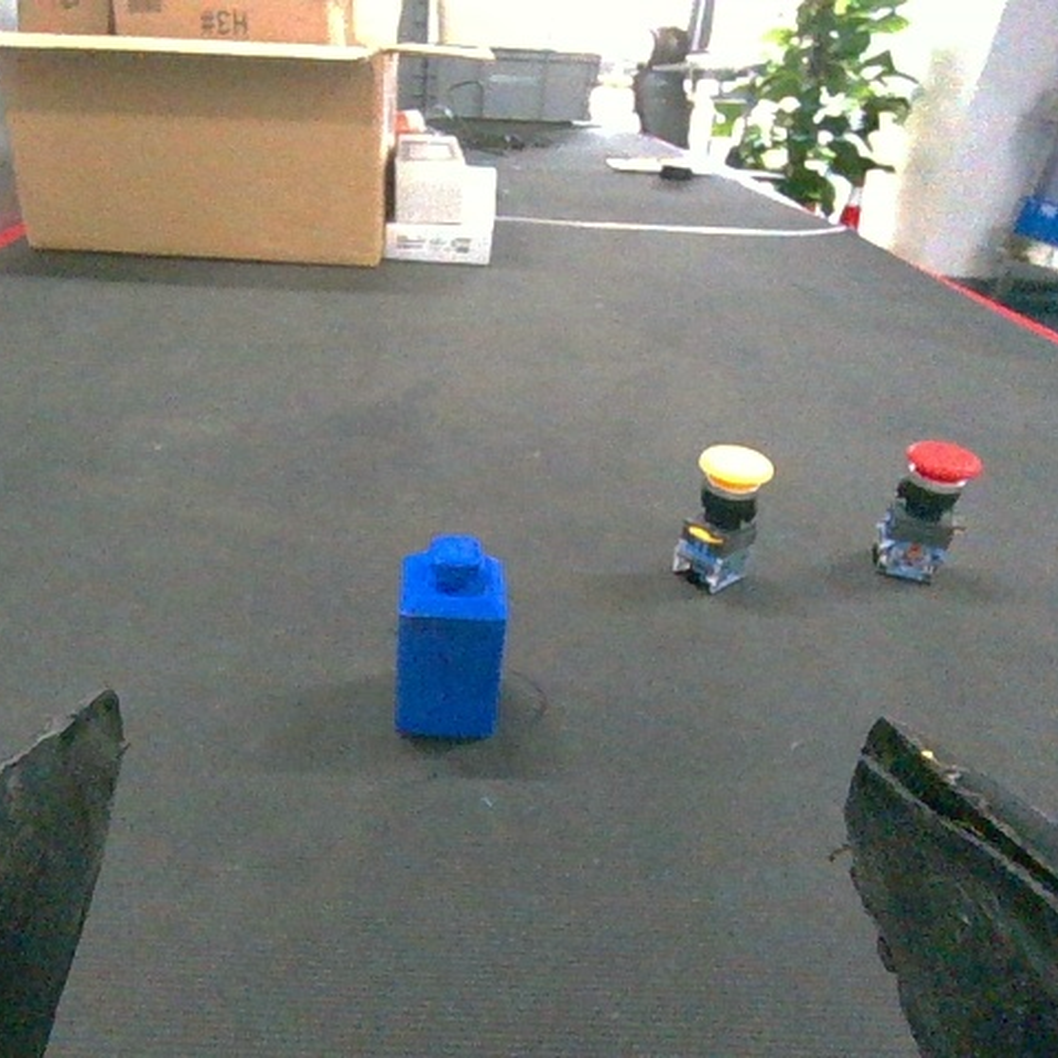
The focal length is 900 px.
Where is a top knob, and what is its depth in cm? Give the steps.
Location: (452, 554)
Edge pixels: (457, 536), (457, 591)
Span in pixels = 591 − 536 = 55 px
Physical span ≈ 2.4 cm
Depth = focal length × physical span / span in pixels = 900 × 2.4 / 55 = 39.3 cm
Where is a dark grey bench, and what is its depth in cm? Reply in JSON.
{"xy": [128, 486], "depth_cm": 62.6}
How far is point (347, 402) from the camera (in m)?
0.770
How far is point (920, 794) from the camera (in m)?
0.088
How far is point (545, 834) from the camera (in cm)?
36.9
